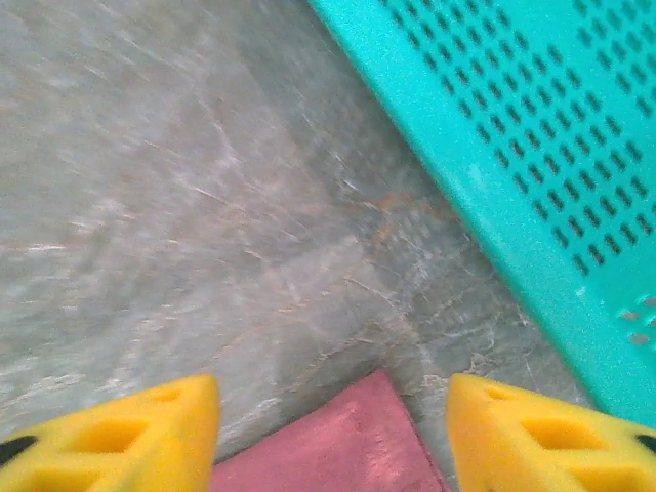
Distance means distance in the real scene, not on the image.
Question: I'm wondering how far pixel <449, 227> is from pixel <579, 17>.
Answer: 0.126 m.

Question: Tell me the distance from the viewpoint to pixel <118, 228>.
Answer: 0.199 m.

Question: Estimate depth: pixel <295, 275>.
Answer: 0.190 m.

